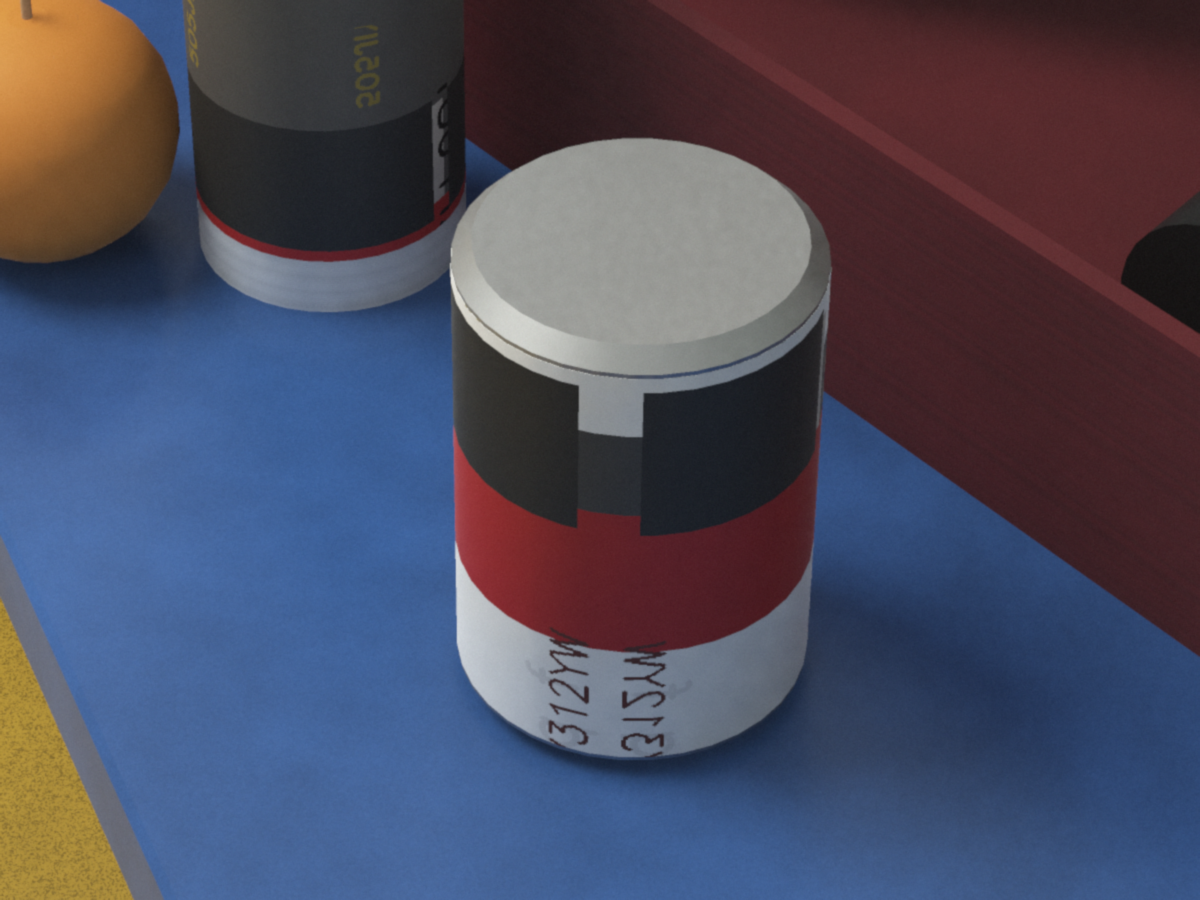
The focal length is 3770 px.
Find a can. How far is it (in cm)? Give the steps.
Position in the image: (636, 444)
Opposite edges: (641, 139), (641, 759)
Size in the image = 759 - 139 = 620 px
Physical size ≈ 12.6 cm
Distance = focal length × physical size / size in the image = 3770 × 12.6 / 620 = 76.6 cm
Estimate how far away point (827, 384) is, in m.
0.87
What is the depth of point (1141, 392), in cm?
77.9
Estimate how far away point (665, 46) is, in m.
0.86
